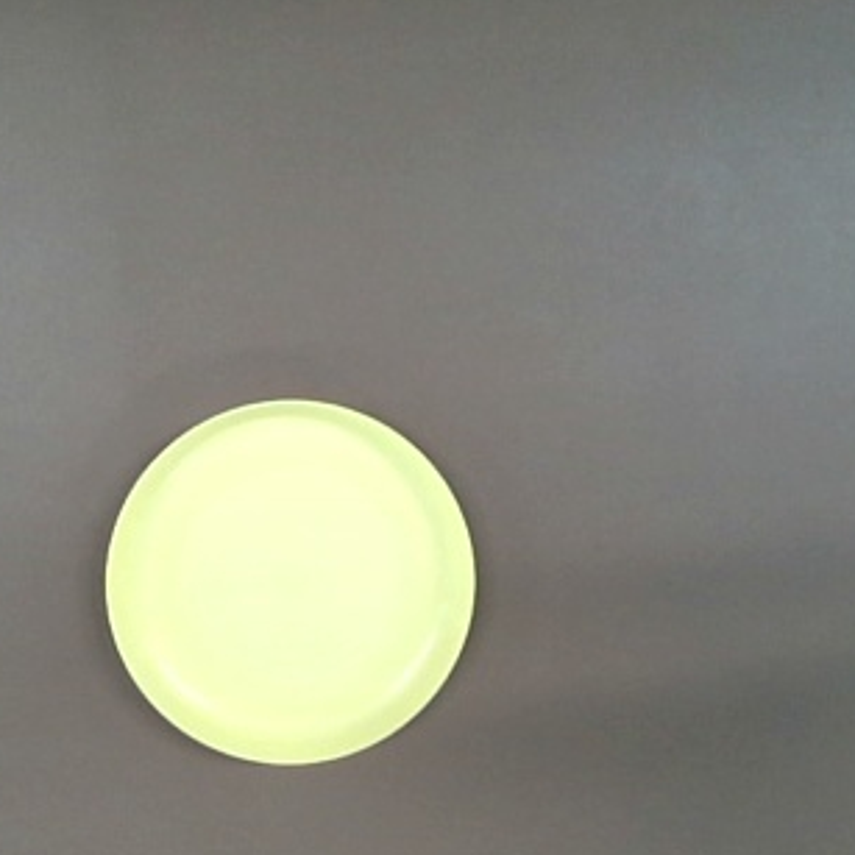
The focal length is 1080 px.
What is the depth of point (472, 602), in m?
0.549
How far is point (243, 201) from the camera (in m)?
0.529
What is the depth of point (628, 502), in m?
0.553
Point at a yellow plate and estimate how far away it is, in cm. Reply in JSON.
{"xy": [291, 552], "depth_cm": 54.7}
